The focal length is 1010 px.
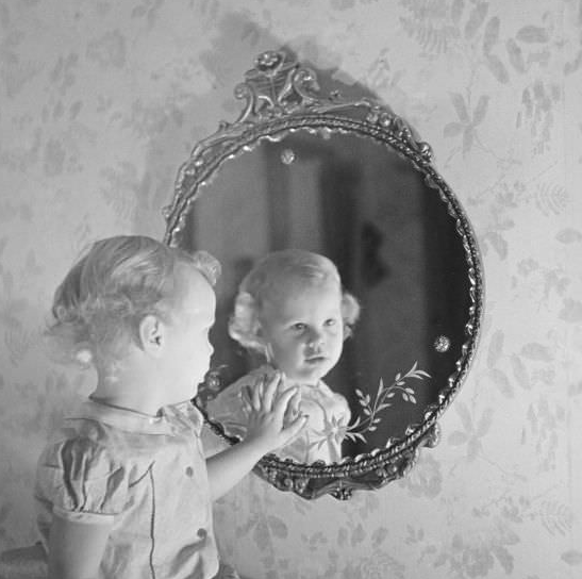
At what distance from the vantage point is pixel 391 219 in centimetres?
139

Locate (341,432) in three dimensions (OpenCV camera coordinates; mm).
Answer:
(70, 201, 1415)

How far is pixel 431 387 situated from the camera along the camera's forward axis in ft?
4.53

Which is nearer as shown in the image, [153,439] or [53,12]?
[153,439]

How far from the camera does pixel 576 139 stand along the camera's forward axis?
133 cm

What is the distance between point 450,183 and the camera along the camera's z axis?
138cm

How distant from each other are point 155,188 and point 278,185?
20 centimetres

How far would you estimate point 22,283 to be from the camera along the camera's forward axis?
1.60m

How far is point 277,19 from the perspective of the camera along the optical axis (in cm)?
146

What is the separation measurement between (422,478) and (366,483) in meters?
0.08

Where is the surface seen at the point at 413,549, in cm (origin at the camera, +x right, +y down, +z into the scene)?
(17, 37, 142)

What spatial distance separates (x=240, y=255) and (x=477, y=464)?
441 mm

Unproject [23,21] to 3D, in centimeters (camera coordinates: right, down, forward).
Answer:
(-41, -41, 159)

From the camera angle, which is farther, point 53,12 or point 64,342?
point 53,12

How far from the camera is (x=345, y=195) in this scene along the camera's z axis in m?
1.41

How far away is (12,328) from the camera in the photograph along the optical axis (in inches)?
63.2

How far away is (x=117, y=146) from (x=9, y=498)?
0.58 m

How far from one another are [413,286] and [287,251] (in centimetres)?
18

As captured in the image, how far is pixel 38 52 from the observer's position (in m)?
1.58

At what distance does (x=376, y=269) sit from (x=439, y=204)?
0.12 metres
